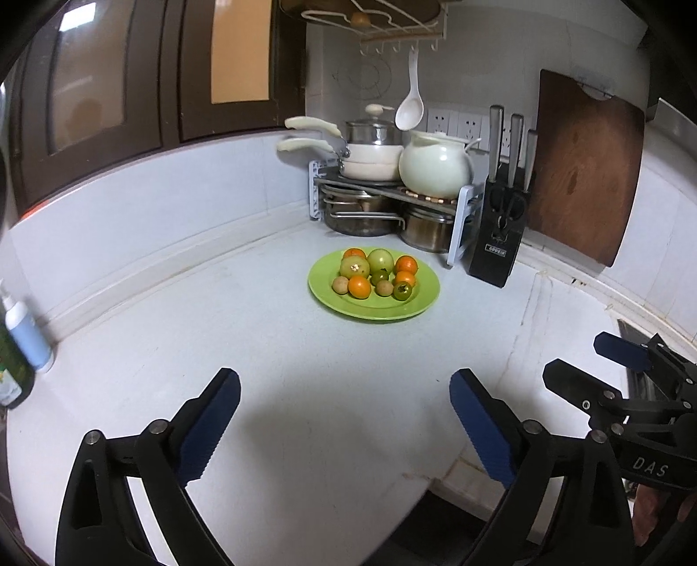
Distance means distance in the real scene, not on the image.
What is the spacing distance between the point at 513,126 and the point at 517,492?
0.443 metres

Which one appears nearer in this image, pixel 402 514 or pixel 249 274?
pixel 402 514

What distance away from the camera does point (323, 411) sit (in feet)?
0.864

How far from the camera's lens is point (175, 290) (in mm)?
441

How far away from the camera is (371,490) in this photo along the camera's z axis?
189mm

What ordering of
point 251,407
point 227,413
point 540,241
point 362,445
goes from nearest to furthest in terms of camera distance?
point 227,413 → point 362,445 → point 251,407 → point 540,241

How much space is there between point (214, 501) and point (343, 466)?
0.130 metres

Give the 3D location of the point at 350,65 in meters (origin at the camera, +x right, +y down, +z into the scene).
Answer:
(0.007, -0.574, 0.540)

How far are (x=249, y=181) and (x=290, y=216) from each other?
15.2cm

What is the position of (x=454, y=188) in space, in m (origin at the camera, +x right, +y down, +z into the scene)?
(0.202, -0.181, 0.467)

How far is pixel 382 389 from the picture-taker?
0.289 metres

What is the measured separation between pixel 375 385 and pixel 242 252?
1.395ft

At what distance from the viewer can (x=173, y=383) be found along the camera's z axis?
0.894ft

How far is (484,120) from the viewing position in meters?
0.501

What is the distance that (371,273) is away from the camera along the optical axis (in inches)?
18.78

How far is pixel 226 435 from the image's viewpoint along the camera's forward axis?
227 millimetres

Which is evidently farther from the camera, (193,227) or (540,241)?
(540,241)
